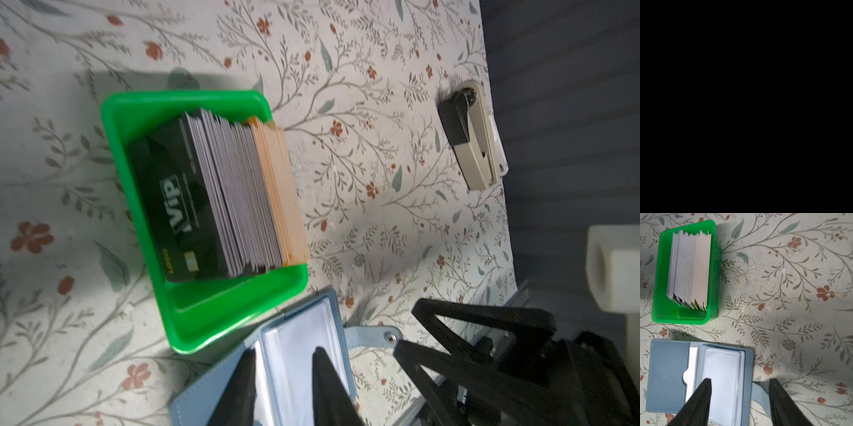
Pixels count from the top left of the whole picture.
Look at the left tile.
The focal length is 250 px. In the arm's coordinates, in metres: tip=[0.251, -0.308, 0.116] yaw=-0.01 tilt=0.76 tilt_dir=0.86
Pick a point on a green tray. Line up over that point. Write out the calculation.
Green tray: pixel (196, 317)
Where the gripper would land: (219, 316)
Gap right in the picture: about -0.010 m
Gap up in the picture: about -0.002 m
Picture right, in the arm's axes = (cos(yaw), sin(yaw)) = (cos(-0.01), sin(-0.01)) = (1.000, -0.010)
Picture up, in the arm's axes = (-sin(yaw), cos(yaw)) = (0.010, 1.000)
Move = gap right * picture right + gap up * picture up = -0.010 * (1.000, -0.010) + (-0.002) * (0.010, 1.000) = (-0.010, -0.002) m
Target = tip + move = (0.251, -0.308) + (-0.010, -0.002) = (0.241, -0.310) m
Distance to move = sqrt((-0.010)^2 + (-0.002)^2) = 0.010 m
Already lined up (within 0.02 m)? 0.010 < 0.02, so yes
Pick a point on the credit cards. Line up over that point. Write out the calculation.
Credit cards: pixel (219, 197)
Where the gripper would land: (219, 316)
Gap right in the picture: about -0.007 m
Gap up in the picture: about 0.067 m
Picture right, in the arm's axes = (cos(yaw), sin(yaw)) = (cos(-0.01), sin(-0.01)) = (1.000, -0.010)
Picture up, in the arm's axes = (-sin(yaw), cos(yaw)) = (0.010, 1.000)
Move = gap right * picture right + gap up * picture up = -0.007 * (1.000, -0.010) + 0.067 * (0.010, 1.000) = (-0.006, 0.067) m
Target = tip + move = (0.251, -0.308) + (-0.006, 0.067) = (0.245, -0.241) m
Distance to move = sqrt((-0.006)^2 + 0.067^2) = 0.067 m
Already lined up (within 0.02 m)? 0.067 >= 0.02, so no
